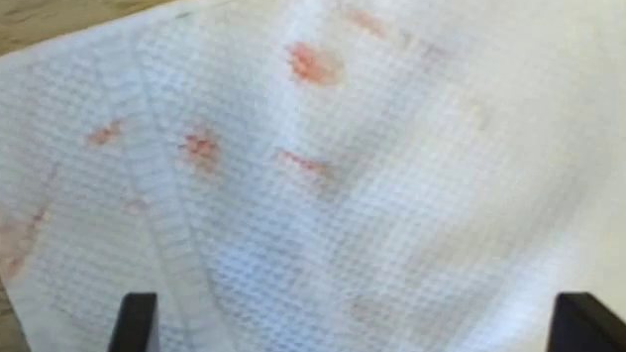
the stained paper towel at [334, 194] ↔ the point at [257, 68] distance: 0.058 meters
the point at [257, 68] camera range: 0.281 meters
the point at [452, 129] depth (from camera): 0.303 meters
the stained paper towel at [334, 194] z-depth: 0.290 meters
distance from the point at [239, 314] to the point at [149, 262]: 0.041 meters
3D dist the point at [452, 129] to the point at [476, 337]: 0.086 meters
estimated 3D distance, the point at [0, 179] to the point at [191, 244]: 0.076 meters
